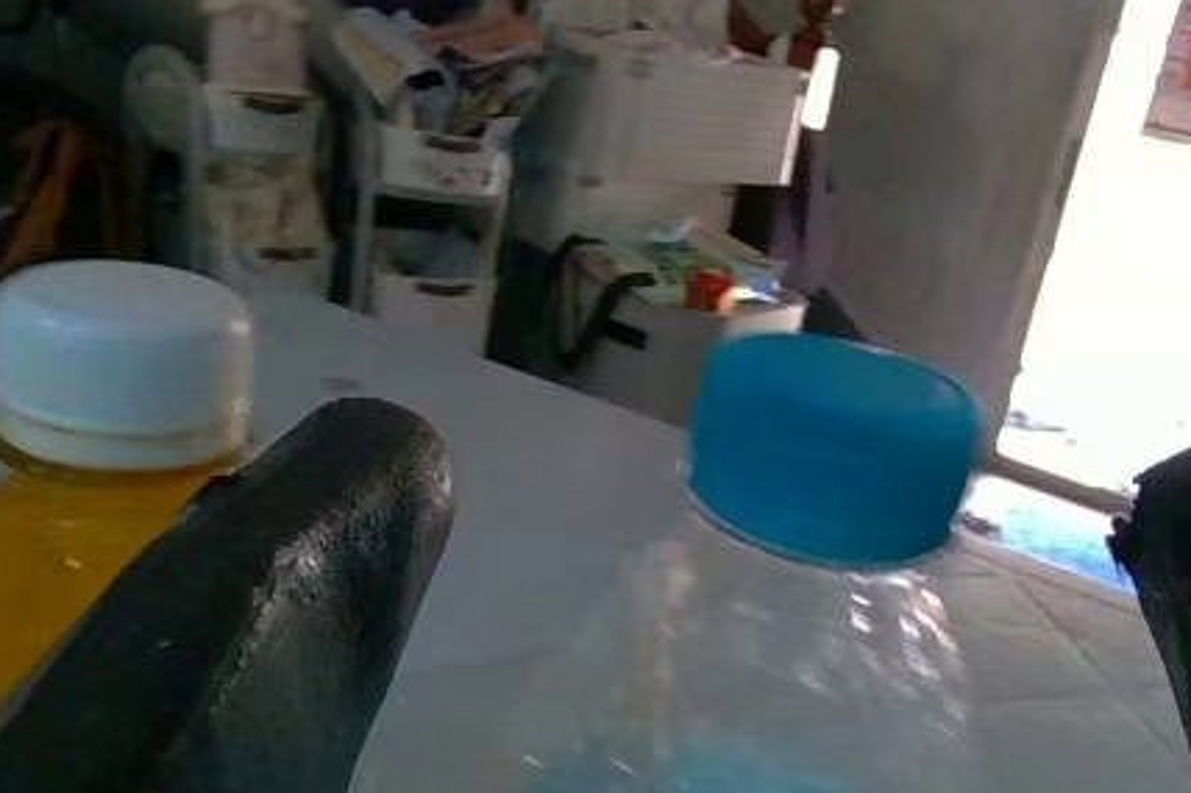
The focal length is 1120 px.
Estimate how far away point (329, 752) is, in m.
0.076
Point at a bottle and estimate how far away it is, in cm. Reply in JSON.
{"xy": [121, 360], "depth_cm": 13.1}
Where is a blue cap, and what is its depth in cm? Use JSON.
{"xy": [838, 449], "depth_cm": 10.6}
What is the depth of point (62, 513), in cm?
13.6
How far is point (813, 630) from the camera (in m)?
0.114
